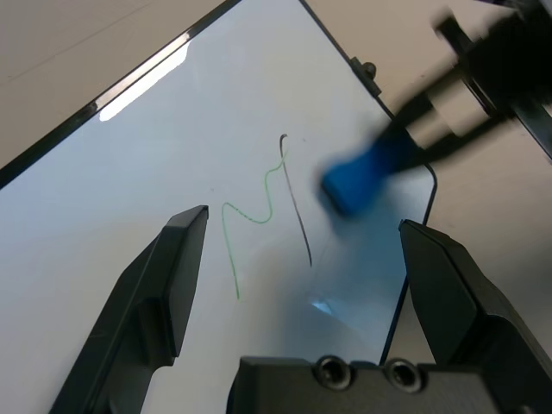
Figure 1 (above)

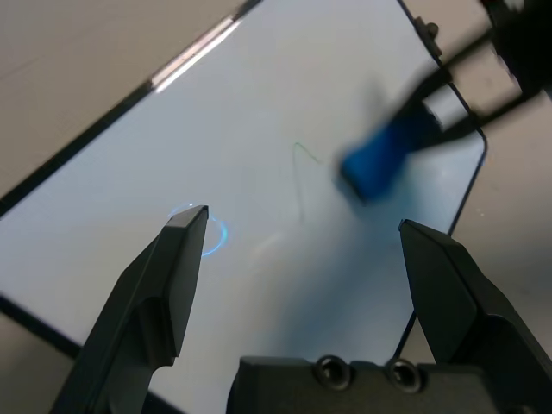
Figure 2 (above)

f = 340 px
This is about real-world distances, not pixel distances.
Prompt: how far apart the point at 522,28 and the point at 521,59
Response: ~14 mm

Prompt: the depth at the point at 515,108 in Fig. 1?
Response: ~165 mm

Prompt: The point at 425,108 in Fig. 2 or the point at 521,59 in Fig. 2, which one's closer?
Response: the point at 521,59 in Fig. 2

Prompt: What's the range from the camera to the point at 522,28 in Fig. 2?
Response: ~159 mm

